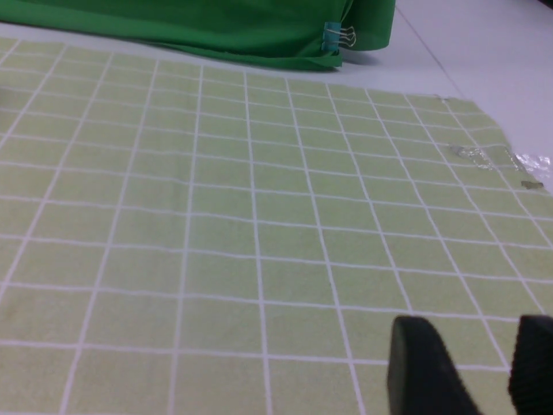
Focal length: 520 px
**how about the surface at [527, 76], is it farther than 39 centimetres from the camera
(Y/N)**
Y.

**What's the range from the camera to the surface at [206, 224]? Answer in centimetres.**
Around 37.1 centimetres.

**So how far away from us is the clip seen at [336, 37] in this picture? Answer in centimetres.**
Around 65.3 centimetres.

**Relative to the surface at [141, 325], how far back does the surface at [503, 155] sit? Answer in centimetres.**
Around 24.7 centimetres.

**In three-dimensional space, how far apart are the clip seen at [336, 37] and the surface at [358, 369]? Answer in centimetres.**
Around 47.2 centimetres.

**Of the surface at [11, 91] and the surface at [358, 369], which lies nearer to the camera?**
The surface at [358, 369].

